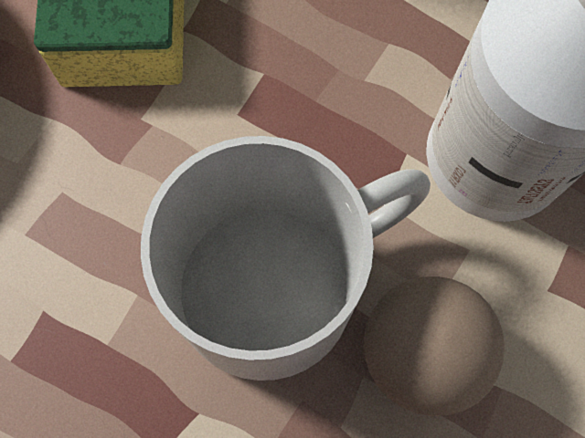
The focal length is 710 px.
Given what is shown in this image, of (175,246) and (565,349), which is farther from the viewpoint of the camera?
(565,349)

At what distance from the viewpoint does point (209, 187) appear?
0.286m

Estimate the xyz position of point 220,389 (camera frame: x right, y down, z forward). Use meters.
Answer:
(-0.032, 0.076, 0.313)

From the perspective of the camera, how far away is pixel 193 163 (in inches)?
10.13

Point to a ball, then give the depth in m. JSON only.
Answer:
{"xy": [433, 346], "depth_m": 0.264}

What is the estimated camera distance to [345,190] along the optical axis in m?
0.256

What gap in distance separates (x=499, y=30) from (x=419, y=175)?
0.061 m

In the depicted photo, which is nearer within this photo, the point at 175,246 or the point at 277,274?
the point at 175,246

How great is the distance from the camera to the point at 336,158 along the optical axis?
0.347 m

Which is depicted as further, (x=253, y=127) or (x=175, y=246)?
(x=253, y=127)

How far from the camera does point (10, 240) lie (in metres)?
0.333

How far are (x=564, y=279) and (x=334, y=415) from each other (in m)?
0.125

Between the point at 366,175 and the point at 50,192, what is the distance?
0.153m

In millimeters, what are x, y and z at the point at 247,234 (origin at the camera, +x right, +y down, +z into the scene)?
(-21, 7, 331)

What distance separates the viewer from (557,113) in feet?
0.780

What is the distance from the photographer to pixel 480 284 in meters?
0.328

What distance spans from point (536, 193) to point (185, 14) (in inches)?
7.88

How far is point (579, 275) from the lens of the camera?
330mm
